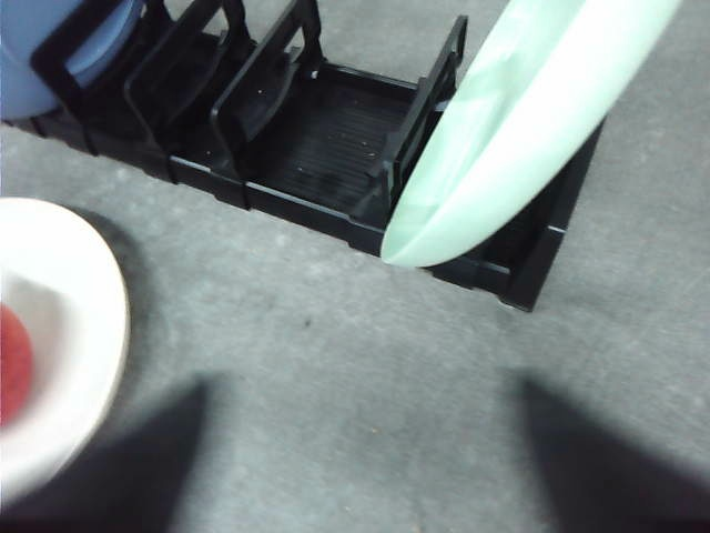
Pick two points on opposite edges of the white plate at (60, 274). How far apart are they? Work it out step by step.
Actual size ≈ 14.1 cm
Edges: (64, 209), (64, 464)
Apparent size = 464 - 209 = 255 px
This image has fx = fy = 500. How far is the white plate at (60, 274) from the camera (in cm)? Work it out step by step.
Distance from the camera = focal length × actual size / apparent size = 500 × 14.1 / 255 = 27.6 cm
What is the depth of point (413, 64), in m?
0.352
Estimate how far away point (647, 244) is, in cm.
27.1
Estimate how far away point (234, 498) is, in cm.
23.6
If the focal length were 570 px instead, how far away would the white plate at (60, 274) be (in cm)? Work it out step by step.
Distance from the camera = focal length × actual size / apparent size = 570 × 14.1 / 255 = 31.5 cm
